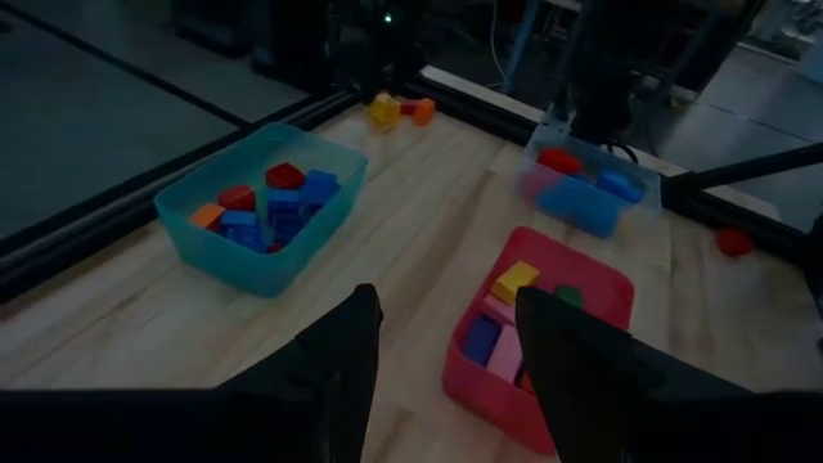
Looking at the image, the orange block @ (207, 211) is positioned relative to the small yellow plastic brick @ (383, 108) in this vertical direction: down.
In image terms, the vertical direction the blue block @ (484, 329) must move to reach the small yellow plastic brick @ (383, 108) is up.
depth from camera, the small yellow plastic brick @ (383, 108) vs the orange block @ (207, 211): farther
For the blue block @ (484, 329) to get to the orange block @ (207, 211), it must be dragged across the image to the left.
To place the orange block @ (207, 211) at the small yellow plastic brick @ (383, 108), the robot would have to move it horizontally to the right in the image.
